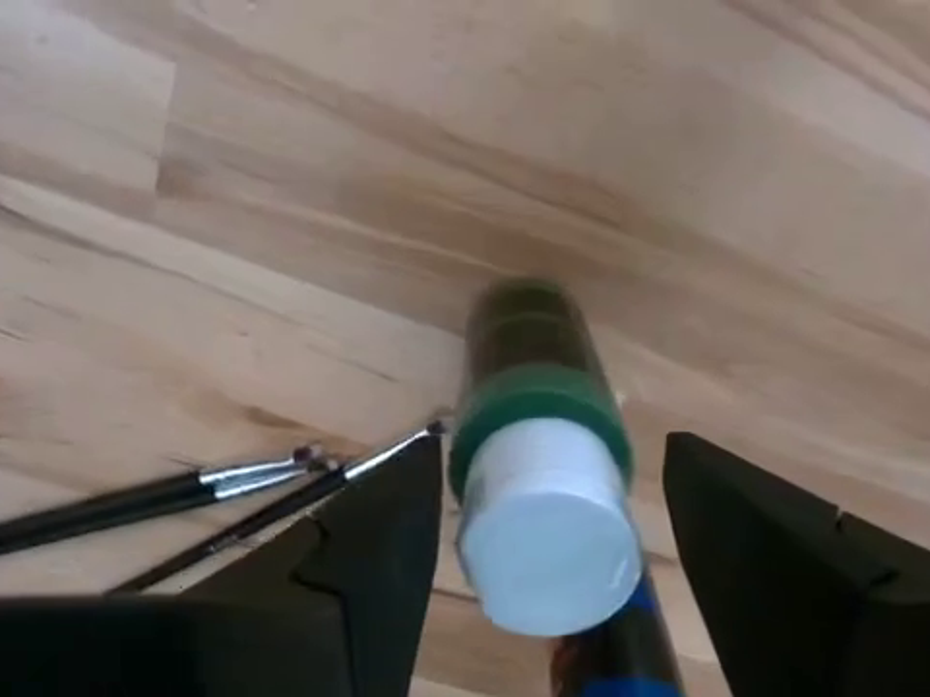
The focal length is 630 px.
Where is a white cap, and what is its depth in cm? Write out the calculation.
Pixel: (551, 554)
Endpoints: (514, 422), (572, 632)
Size in pixels = √((572 − 514)² + (632 − 422)²) = 218 px
Actual size ≈ 3.3 cm
Distance = focal length × actual size ÷ size in pixels = 630 × 3.3 ÷ 218 = 9.5 cm
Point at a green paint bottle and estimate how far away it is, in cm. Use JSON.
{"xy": [541, 463], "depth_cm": 9.3}
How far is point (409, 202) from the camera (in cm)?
17.1
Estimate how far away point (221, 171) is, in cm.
16.7
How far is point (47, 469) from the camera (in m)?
0.200
